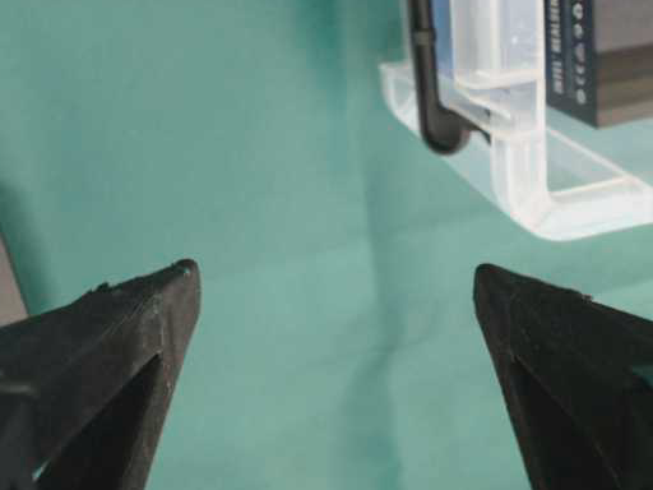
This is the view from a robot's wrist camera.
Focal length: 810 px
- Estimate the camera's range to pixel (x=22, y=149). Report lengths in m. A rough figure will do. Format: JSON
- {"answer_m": 0.37}
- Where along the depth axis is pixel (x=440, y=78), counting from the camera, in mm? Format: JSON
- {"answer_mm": 310}
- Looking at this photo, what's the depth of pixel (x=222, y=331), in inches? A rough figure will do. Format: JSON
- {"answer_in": 17}
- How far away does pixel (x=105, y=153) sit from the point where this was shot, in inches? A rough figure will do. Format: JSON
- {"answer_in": 15}
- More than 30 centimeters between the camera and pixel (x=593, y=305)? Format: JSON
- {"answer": false}
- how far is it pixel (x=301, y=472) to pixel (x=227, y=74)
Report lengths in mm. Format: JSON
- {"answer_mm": 242}
